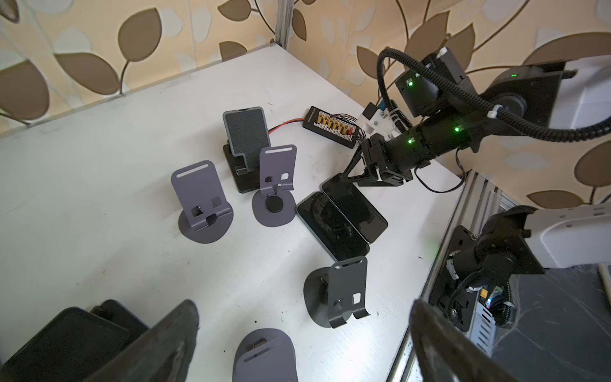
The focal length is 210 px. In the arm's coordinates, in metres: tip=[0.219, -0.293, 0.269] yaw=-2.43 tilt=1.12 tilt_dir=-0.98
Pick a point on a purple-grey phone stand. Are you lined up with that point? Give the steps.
Purple-grey phone stand: at (207, 215)
Going straight down, the gripper lands at: (270, 337)
Error right in the image ≈ -0.104 m
Error up in the image ≈ 0.145 m
Image right, in the arm's axes = (cos(yaw), sin(yaw)) = (cos(-2.43), sin(-2.43)) = (-0.757, -0.653)
Image up, in the arm's axes = (-sin(yaw), cos(yaw)) = (0.653, -0.757)
Move = error right * image right + error up * image up = -0.104 * (-0.757, -0.653) + 0.145 * (0.653, -0.757) = (0.173, -0.042) m
New position = tip + move = (0.219, -0.293) + (0.173, -0.042) = (0.392, -0.335) m
Distance to move = sqrt(0.173^2 + (-0.042)^2) = 0.178 m
Lined up (within 0.02 m)? 0.178 >= 0.02, so no
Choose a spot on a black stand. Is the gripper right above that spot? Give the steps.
Black stand: at (334, 287)
Going straight down, the gripper lands at: (270, 337)
Error right in the image ≈ 0.077 m
Error up in the image ≈ 0.052 m
Image right, in the arm's axes = (cos(yaw), sin(yaw)) = (cos(-2.43), sin(-2.43)) = (-0.757, -0.653)
Image up, in the arm's axes = (-sin(yaw), cos(yaw)) = (0.653, -0.757)
Move = error right * image right + error up * image up = 0.077 * (-0.757, -0.653) + 0.052 * (0.653, -0.757) = (-0.024, -0.090) m
New position = tip + move = (0.219, -0.293) + (-0.024, -0.090) = (0.195, -0.383) m
Distance to move = sqrt((-0.024)^2 + (-0.090)^2) = 0.093 m
Lined up (within 0.02 m)? 0.093 >= 0.02, so no
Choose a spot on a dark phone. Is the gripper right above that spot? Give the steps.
Dark phone: at (357, 208)
Going straight down, the gripper lands at: (270, 337)
Error right in the image ≈ 0.168 m
Error up in the image ≈ 0.217 m
Image right, in the arm's axes = (cos(yaw), sin(yaw)) = (cos(-2.43), sin(-2.43)) = (-0.757, -0.653)
Image up, in the arm's axes = (-sin(yaw), cos(yaw)) = (0.653, -0.757)
Move = error right * image right + error up * image up = 0.168 * (-0.757, -0.653) + 0.217 * (0.653, -0.757) = (0.015, -0.274) m
New position = tip + move = (0.219, -0.293) + (0.015, -0.274) = (0.234, -0.567) m
Distance to move = sqrt(0.015^2 + (-0.274)^2) = 0.274 m
Lined up (within 0.02 m)? 0.274 >= 0.02, so no
